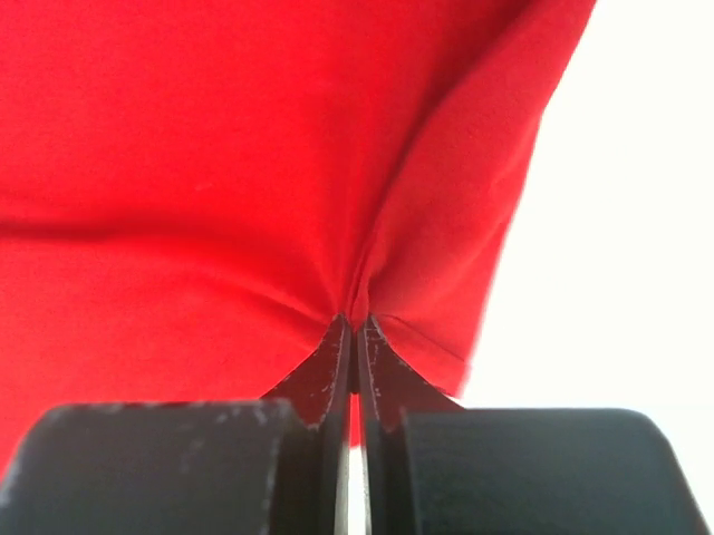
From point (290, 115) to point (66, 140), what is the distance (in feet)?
0.293

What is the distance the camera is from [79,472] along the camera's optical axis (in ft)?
0.101

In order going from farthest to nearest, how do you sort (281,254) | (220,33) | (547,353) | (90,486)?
(547,353)
(281,254)
(220,33)
(90,486)

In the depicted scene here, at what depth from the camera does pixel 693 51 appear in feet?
0.530

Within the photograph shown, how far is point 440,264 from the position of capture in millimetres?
180

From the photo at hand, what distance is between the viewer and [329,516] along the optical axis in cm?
6.5

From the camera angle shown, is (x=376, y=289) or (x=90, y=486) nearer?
(x=90, y=486)

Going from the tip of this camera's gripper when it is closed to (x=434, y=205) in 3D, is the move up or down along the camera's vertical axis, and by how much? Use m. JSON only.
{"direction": "up", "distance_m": 0.043}

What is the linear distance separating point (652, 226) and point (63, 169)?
0.251 m

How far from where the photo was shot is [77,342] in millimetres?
211

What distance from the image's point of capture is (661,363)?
228 mm

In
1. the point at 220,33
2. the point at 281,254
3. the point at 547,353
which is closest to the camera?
the point at 220,33

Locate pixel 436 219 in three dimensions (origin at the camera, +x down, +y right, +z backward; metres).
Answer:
(-0.020, 0.030, -0.174)

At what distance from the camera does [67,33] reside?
15.5cm

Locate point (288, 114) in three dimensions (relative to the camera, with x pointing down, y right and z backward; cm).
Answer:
(-5.9, -2.7, -16.4)

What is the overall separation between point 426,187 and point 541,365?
126mm

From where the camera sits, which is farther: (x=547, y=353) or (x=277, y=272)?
(x=547, y=353)

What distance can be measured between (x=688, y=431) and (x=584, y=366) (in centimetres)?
8.2

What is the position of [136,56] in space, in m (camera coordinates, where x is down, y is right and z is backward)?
(-0.078, -0.081, -0.158)

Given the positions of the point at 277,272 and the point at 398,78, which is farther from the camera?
the point at 277,272

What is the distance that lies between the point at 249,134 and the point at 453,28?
0.082 meters

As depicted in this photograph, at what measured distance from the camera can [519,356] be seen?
0.755ft

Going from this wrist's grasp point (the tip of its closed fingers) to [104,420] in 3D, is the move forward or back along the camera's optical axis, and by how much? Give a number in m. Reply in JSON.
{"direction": "back", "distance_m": 0.116}

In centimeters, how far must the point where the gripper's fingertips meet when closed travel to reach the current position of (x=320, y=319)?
5.0

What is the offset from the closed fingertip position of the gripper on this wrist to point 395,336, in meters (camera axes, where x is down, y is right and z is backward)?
(0.012, 0.017, -0.043)

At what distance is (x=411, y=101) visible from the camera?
0.158 metres
